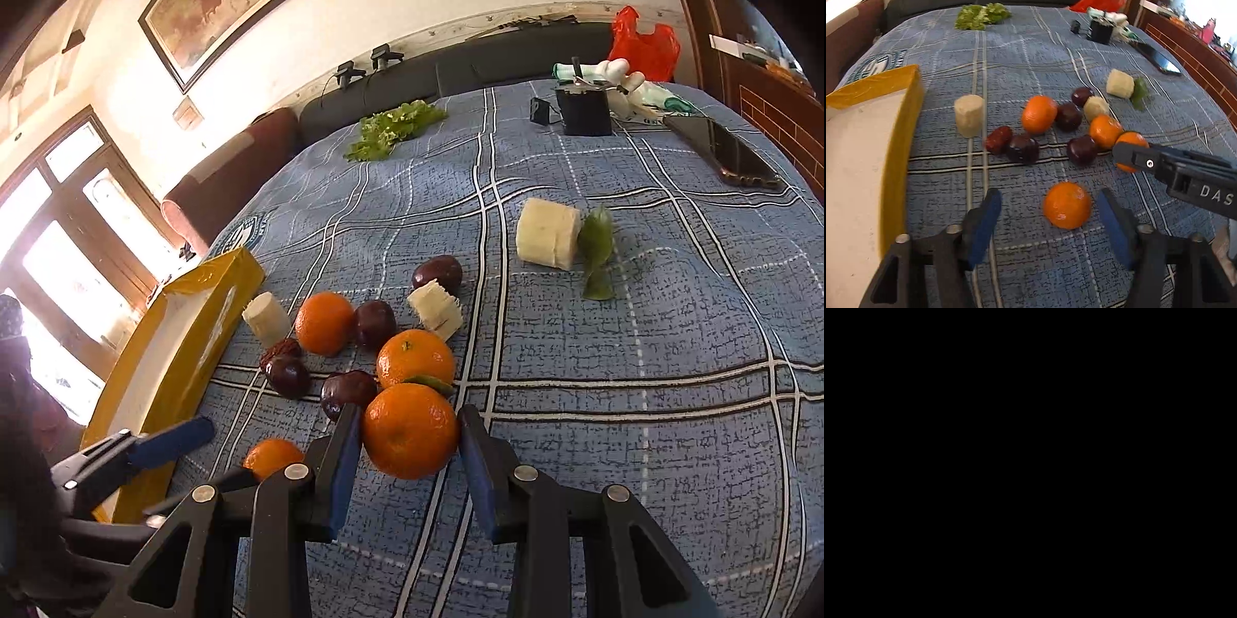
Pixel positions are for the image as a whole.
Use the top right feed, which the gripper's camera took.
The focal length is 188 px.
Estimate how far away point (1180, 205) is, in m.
0.15
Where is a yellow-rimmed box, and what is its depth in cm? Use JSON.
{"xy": [909, 83], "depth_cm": 15.3}
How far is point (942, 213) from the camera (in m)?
0.12
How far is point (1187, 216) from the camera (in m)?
0.15
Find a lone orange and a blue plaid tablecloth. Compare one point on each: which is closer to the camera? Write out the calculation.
Lone orange: at (1067, 205), depth ≈ 12.0 cm
Blue plaid tablecloth: at (1038, 52), depth ≈ 28.5 cm
Depths: 12.0 < 28.5
Closer to the camera: lone orange
